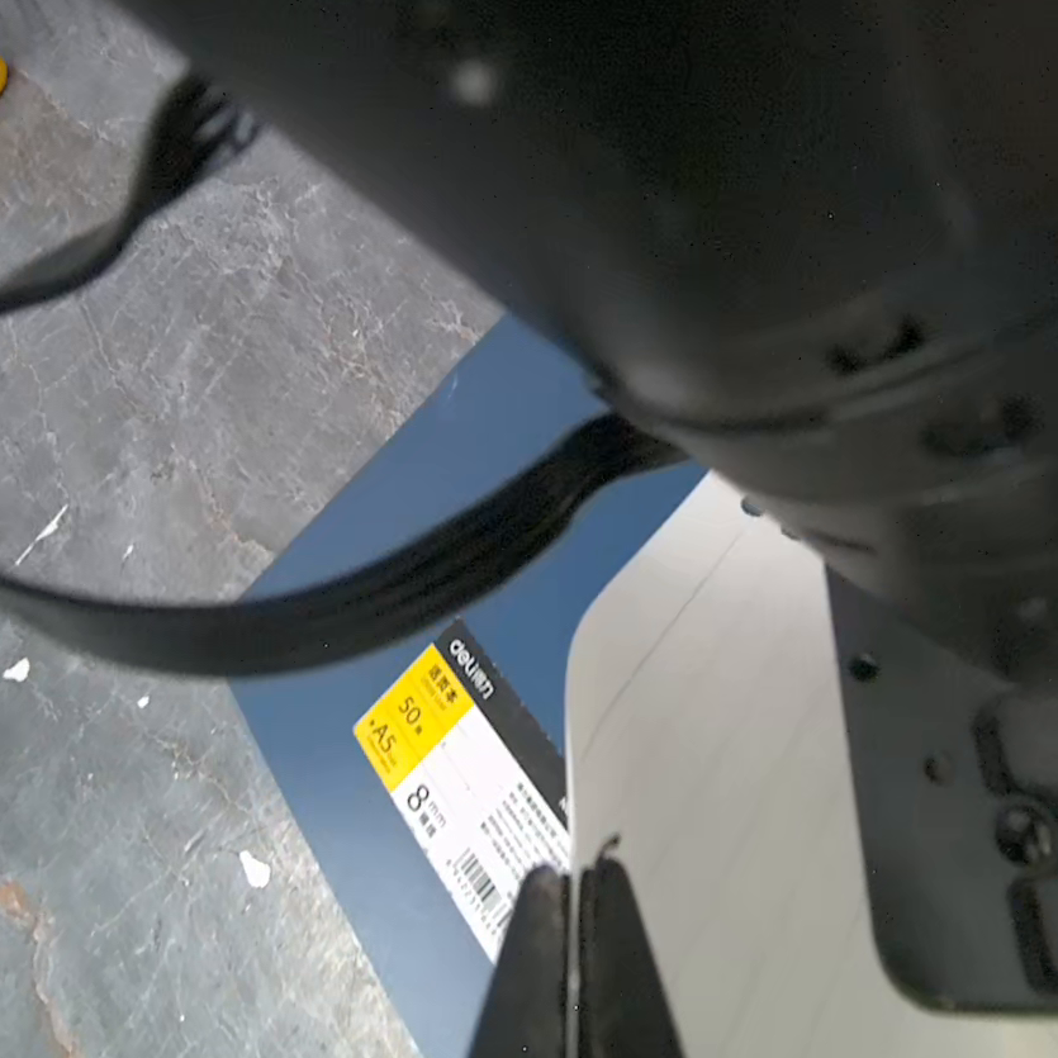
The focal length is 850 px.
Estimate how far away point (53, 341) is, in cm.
33.8
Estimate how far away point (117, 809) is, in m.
0.248
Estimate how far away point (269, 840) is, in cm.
22.9
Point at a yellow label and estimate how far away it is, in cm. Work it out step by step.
Location: (416, 711)
Edge pixels: (372, 760), (454, 674)
Size in the image = sqrt((454 - 372)^2 + (760 - 674)^2) = 119 px
True size ≈ 3.1 cm
Depth = focal length * true size / size in the image = 850 * 3.1 / 119 = 22.1 cm
